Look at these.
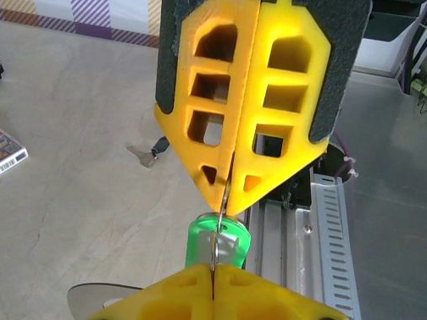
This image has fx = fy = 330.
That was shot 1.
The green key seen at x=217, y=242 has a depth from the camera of 4.1 in.
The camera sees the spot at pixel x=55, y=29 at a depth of 30.7 in.
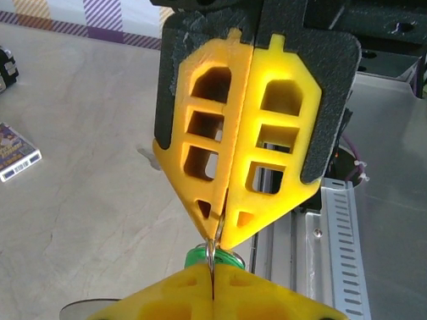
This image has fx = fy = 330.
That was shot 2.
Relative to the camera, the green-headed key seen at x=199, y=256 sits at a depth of 4.4 in.
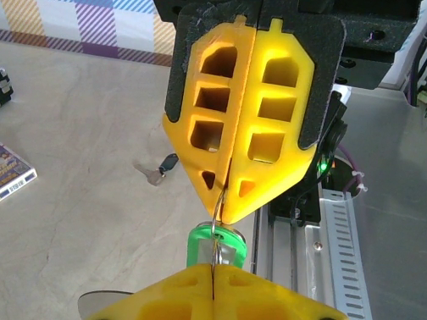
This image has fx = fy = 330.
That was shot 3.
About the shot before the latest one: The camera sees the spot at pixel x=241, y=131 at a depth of 3.6 in.
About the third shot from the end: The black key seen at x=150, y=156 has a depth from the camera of 19.1 in.
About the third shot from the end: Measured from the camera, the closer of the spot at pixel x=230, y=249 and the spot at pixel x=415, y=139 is the spot at pixel x=230, y=249.
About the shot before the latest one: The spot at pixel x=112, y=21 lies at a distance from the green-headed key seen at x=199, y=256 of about 30.2 in.
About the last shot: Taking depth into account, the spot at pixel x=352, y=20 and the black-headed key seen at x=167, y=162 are 15.7 in apart.
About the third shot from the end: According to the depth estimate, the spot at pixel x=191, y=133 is 3.9 in from the camera.
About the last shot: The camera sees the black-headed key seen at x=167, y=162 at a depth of 19.6 in.
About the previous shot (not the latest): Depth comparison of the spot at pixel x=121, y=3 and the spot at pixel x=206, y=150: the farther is the spot at pixel x=121, y=3.
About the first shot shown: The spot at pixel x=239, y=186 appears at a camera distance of 3.9 in.
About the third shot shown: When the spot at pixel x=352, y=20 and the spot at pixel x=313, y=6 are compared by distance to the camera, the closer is the spot at pixel x=313, y=6.
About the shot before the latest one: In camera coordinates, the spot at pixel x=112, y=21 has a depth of 29.7 in.
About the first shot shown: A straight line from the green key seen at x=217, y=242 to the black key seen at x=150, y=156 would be 15.5 in long.
